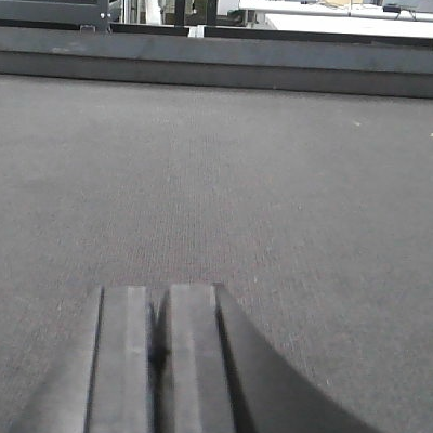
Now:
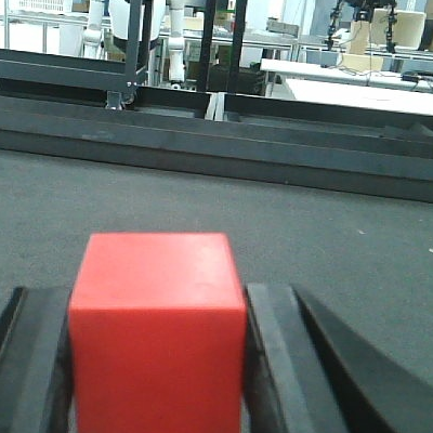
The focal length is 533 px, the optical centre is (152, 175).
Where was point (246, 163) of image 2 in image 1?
[231, 69]
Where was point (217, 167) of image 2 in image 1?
[200, 75]
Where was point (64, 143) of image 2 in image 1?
[33, 60]
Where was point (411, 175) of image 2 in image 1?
[407, 69]
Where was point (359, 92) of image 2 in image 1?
[343, 21]
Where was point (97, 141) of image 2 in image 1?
[70, 55]
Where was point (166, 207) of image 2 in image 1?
[147, 112]
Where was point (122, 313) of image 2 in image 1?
out of view
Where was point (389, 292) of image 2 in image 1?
[393, 171]
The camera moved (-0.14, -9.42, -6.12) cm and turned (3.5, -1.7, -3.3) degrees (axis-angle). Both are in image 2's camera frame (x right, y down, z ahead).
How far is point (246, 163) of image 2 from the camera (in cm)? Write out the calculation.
In image 1: (231, 69)
Lens distortion: small
With the camera's turn undone = (231, 69) rotated by (-3.5, 1.7, 3.3) degrees = (251, 107)
Shift in y = 107 - 163 = -56 px
Pixels from centre = 107 - 175 = -68 px
Depth = (focal length * move down - pixels from centre * move ahead) / shift = (533 * (-9.42) - (-68) * (-6.12)) / (-56) = (-5020.86 - 416.16) / (-56) = -5437.02 / (-56) = 97.1 cm
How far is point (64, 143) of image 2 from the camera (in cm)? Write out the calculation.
In image 1: (33, 60)
Lens distortion: small
With the camera's turn undone = (33, 60) rotated by (-3.5, 1.7, 3.3) degrees = (57, 88)
Shift in y = 88 - 143 = -55 px
Pixels from centre = 88 - 175 = -87 px
Depth = (focal length * move down - pixels from centre * move ahead) / shift = (533 * (-9.42) - (-87) * (-6.12)) / (-55) = (-5020.86 - 532.44) / (-55) = -5553.3 / (-55) = 101.0 cm
